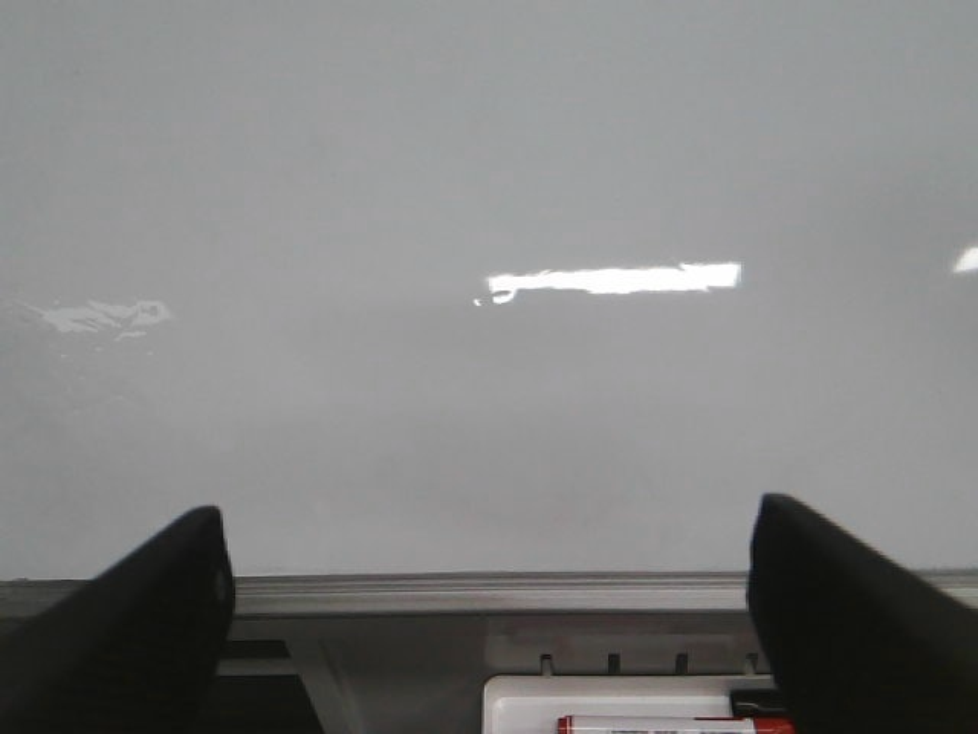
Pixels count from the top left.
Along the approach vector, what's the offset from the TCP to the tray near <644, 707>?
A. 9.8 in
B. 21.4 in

A

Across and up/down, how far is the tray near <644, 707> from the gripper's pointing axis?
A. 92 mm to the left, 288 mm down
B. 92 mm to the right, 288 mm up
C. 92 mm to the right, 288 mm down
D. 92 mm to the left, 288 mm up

C

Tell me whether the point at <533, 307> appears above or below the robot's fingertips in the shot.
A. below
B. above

B

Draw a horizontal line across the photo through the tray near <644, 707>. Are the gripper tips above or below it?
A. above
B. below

A

